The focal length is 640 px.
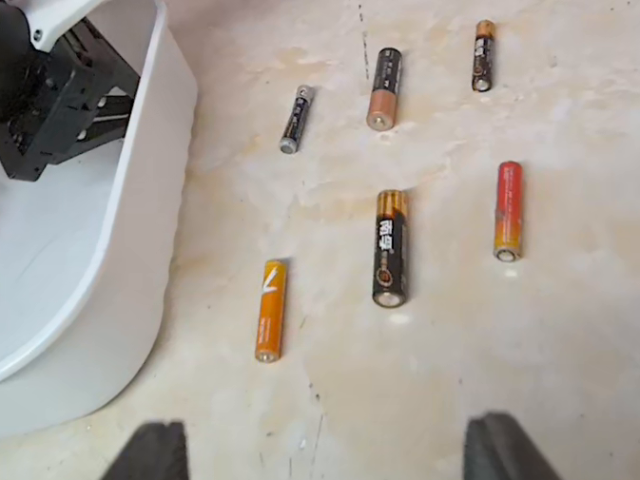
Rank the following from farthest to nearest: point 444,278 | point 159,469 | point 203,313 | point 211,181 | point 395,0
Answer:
1. point 395,0
2. point 211,181
3. point 203,313
4. point 444,278
5. point 159,469

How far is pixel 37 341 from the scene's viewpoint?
248 millimetres

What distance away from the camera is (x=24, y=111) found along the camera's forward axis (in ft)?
1.04

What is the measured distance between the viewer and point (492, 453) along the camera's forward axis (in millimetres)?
91

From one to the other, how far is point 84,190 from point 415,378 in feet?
0.80

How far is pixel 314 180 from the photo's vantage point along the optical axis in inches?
13.15

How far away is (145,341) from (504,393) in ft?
0.51

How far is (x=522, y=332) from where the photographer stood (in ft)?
0.83

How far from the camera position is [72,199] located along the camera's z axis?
398mm

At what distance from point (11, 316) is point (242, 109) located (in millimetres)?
166

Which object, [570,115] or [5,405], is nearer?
[5,405]

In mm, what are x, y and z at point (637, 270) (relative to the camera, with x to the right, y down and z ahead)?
(120, 9, 248)

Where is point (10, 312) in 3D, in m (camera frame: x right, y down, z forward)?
(-0.169, 0.034, 0.361)

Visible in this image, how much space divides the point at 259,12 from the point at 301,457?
296mm

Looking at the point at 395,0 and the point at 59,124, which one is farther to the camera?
the point at 395,0

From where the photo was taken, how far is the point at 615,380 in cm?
23.2

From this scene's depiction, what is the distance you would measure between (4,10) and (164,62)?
0.272ft

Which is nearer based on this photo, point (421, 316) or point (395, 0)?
point (421, 316)

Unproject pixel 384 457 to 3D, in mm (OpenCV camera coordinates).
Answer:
(23, 70, 248)

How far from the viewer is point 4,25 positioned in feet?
0.95

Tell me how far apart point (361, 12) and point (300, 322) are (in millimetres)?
206

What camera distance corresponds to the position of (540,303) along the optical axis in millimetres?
256

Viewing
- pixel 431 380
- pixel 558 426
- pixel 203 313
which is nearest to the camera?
pixel 558 426
